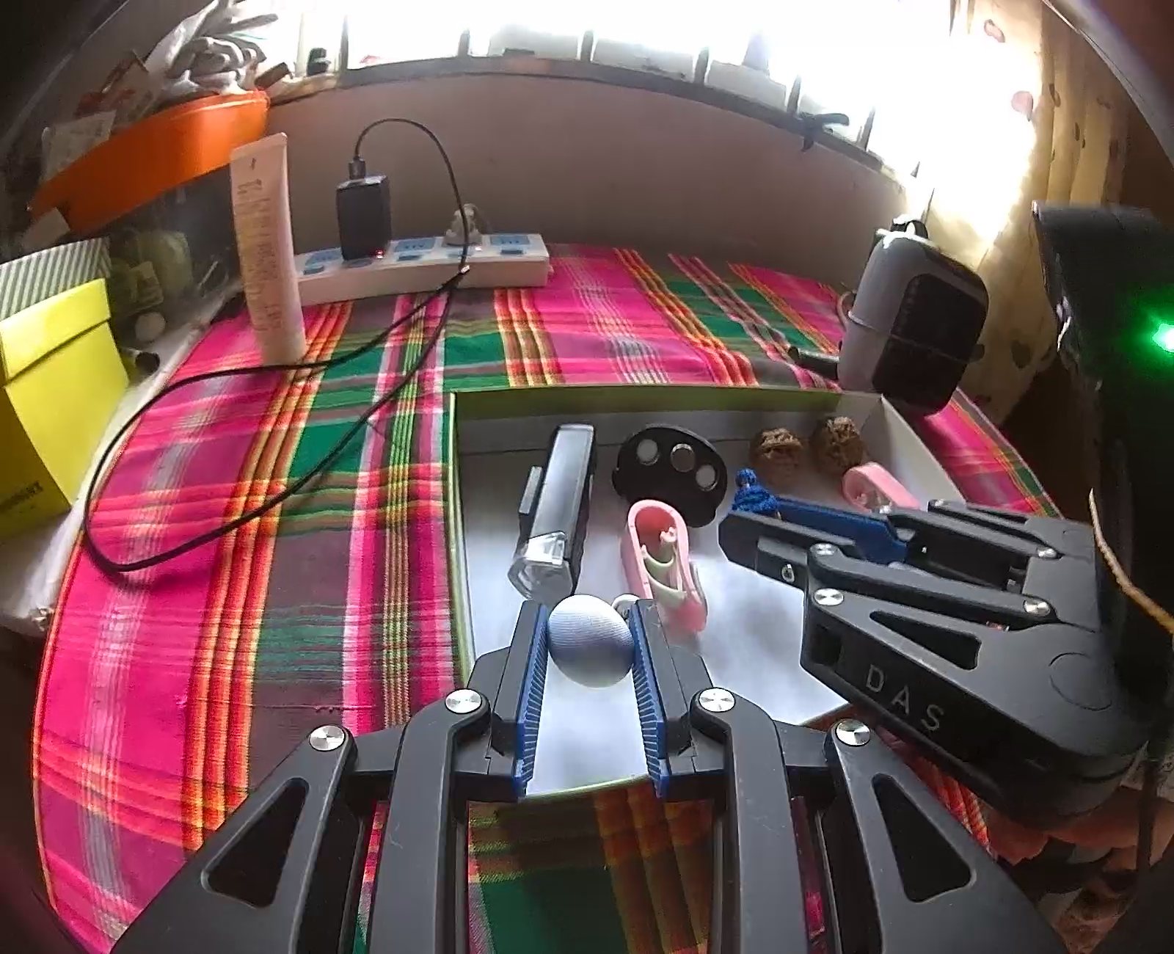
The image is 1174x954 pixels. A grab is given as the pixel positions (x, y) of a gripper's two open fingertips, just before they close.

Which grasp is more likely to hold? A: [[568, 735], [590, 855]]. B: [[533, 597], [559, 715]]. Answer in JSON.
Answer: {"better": "A", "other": "misses"}

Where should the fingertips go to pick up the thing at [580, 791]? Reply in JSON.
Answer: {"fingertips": [[572, 754], [586, 836]]}

